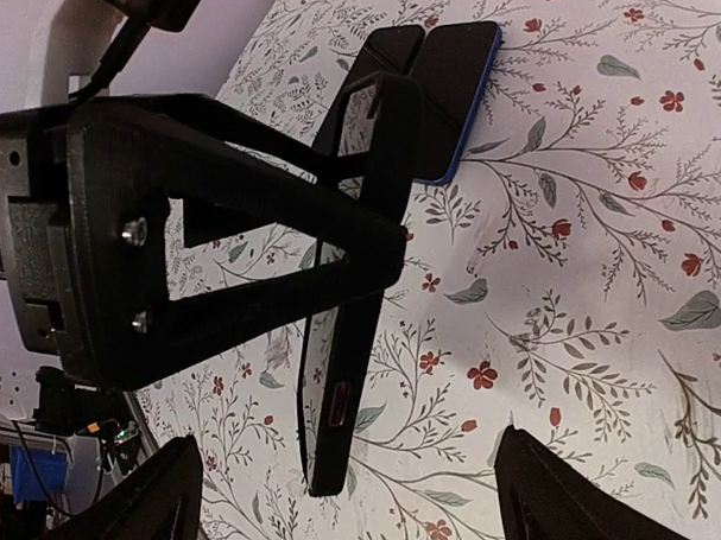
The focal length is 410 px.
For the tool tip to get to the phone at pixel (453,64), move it 8.5 cm right, 9.9 cm up and 25.5 cm forward.
